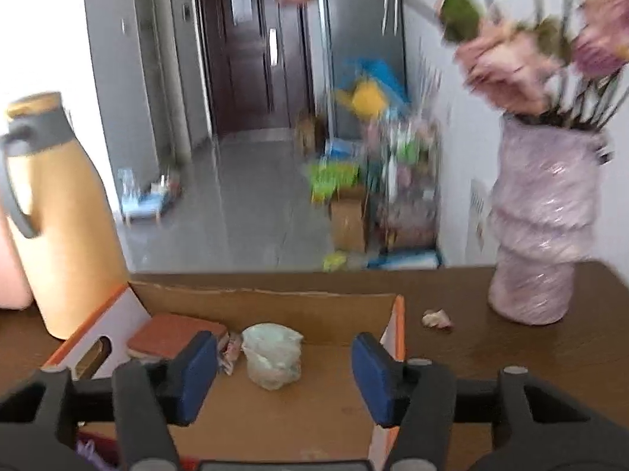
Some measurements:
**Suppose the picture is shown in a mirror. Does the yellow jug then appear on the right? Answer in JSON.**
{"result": "yes"}

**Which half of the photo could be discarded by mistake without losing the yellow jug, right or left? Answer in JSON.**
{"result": "right"}

